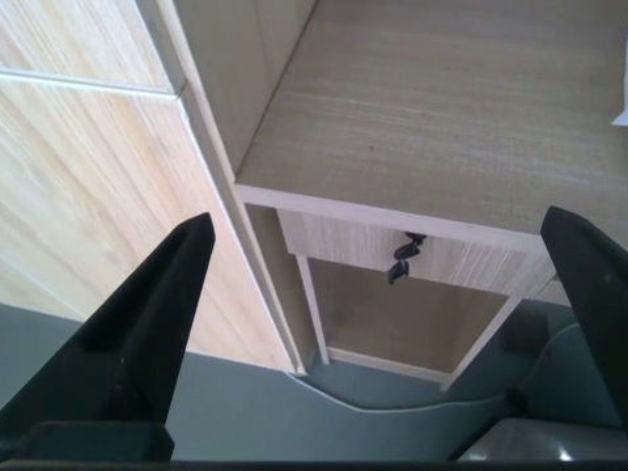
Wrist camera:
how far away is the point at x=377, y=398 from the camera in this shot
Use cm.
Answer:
99cm.
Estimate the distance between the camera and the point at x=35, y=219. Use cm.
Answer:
55cm.
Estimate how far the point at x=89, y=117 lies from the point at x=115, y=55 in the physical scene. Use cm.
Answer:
8cm.
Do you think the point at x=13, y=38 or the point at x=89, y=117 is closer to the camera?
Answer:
The point at x=13, y=38.
